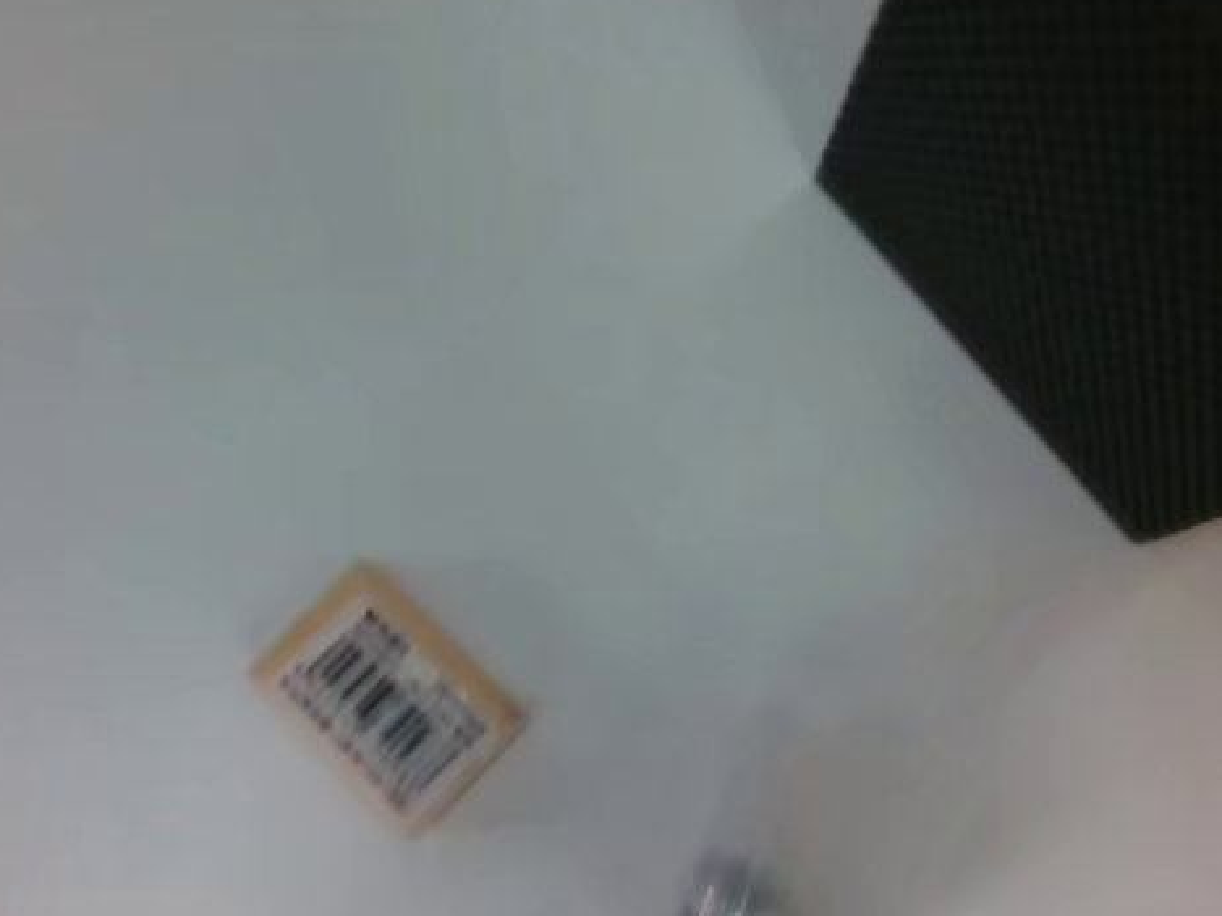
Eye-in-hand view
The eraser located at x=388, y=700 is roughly 23mm across.
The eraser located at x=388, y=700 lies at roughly 213mm from the camera.
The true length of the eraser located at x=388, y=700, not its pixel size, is 32mm.
